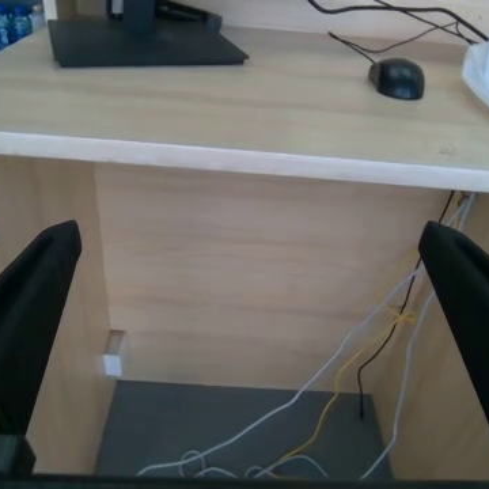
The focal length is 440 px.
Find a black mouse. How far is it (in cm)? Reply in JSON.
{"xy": [394, 74], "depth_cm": 47.1}
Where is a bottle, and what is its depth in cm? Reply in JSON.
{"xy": [18, 21], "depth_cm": 122.3}
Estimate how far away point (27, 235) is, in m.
0.586
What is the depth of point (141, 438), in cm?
112.1
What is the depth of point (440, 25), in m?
0.708
